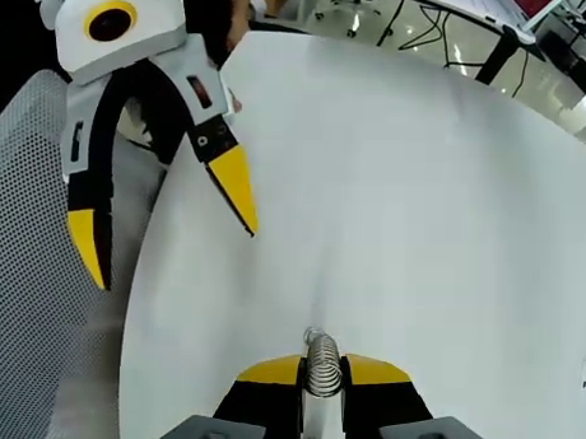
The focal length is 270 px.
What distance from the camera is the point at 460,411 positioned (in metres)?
0.165

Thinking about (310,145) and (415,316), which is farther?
(310,145)

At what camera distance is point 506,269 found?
0.720 ft

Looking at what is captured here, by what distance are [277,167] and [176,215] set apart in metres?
0.106

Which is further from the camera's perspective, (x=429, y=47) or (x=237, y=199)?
(x=429, y=47)

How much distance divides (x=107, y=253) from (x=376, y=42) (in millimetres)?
2119

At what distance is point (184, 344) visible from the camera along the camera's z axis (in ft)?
0.633

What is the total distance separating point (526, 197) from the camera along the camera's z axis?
0.841ft

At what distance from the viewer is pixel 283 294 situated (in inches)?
8.31

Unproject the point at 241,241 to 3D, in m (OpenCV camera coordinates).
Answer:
(-0.044, 0.018, 0.228)

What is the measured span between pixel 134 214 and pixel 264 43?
1.001 feet

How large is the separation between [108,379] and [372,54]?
1.744 ft

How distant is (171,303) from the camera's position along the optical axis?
20.6cm

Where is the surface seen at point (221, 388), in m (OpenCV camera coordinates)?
(-0.060, 0.133, 0.179)

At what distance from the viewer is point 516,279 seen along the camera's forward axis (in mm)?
215

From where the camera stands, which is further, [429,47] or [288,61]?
[429,47]

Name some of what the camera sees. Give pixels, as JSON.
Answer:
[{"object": "mesh chair", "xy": [12, 321]}]

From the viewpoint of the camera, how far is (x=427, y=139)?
0.280m
